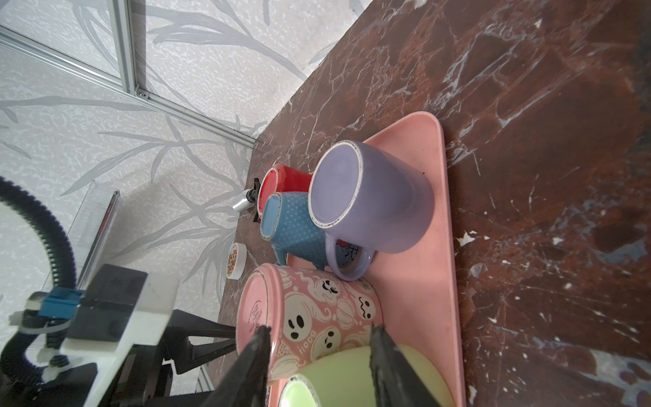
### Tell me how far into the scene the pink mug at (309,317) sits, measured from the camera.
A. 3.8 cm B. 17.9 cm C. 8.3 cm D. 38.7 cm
B

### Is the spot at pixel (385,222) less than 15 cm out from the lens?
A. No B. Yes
A

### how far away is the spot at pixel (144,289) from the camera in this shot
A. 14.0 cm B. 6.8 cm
A

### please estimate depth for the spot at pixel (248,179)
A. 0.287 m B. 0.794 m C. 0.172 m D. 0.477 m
B

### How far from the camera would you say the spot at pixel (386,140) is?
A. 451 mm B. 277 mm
B

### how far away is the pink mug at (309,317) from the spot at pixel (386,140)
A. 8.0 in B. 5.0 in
A

